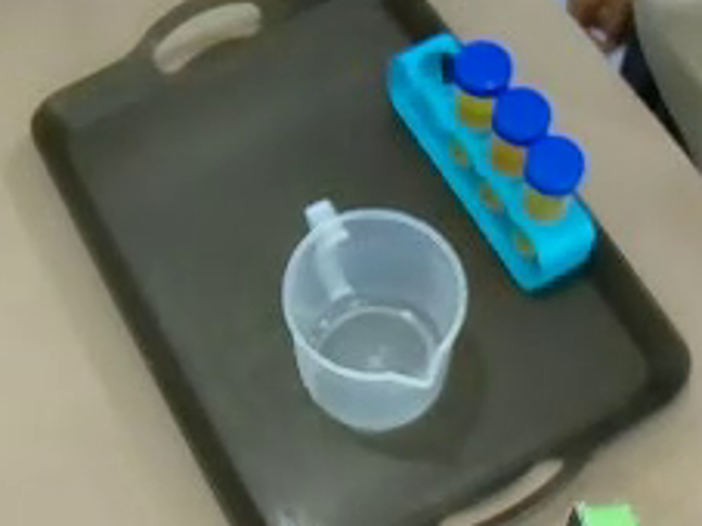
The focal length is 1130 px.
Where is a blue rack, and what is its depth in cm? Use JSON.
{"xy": [536, 249], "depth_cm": 64.8}
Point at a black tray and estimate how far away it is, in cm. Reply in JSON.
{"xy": [187, 168], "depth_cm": 75.7}
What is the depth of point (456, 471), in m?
0.643
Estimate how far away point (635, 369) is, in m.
0.658
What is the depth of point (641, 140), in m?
0.733
